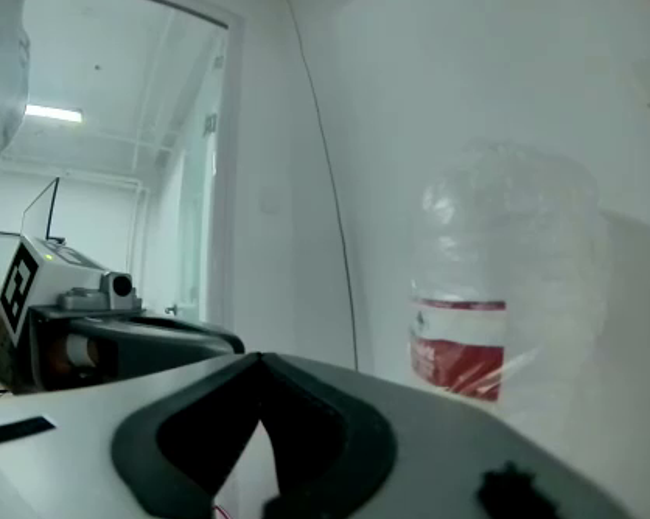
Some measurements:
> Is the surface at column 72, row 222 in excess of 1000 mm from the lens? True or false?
True
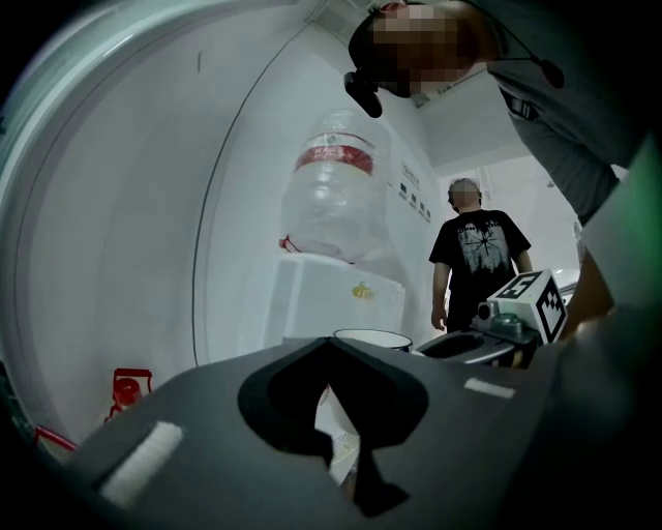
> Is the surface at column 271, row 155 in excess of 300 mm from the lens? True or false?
True
